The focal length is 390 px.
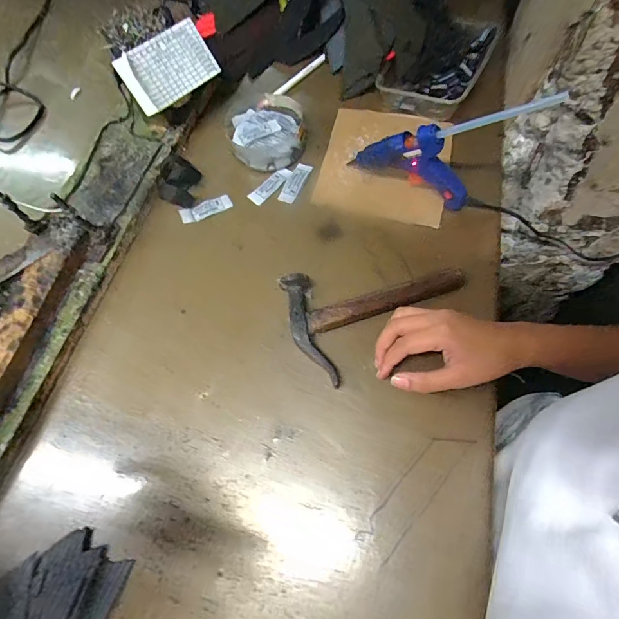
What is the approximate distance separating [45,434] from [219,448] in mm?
170

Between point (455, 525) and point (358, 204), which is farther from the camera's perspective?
point (358, 204)

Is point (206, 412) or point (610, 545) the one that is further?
point (206, 412)

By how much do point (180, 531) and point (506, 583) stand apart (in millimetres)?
256

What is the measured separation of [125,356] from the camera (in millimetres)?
419

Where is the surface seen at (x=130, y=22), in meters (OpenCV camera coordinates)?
(-0.200, -0.323, 0.444)

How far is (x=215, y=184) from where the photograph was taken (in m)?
0.50

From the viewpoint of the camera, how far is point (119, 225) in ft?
1.51

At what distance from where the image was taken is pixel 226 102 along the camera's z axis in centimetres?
55.9

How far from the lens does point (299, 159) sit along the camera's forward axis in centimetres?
49.7

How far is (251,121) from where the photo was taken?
19.93 inches

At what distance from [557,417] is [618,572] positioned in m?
0.10

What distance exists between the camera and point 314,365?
0.40 m

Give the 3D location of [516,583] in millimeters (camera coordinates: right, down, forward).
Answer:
(120, 158, 223)

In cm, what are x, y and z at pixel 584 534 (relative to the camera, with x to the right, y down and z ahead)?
(15.0, 12.2, 20.7)

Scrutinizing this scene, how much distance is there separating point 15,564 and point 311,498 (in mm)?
251

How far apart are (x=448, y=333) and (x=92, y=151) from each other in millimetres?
487

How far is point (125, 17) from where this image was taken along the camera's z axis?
44.2 cm

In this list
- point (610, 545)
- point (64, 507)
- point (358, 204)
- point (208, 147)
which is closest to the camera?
point (610, 545)

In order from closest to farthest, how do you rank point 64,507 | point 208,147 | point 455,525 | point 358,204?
1. point 455,525
2. point 64,507
3. point 358,204
4. point 208,147

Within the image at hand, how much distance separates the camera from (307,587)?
12.72 inches

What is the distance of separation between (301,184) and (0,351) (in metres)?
0.35

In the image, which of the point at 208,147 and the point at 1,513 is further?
the point at 208,147
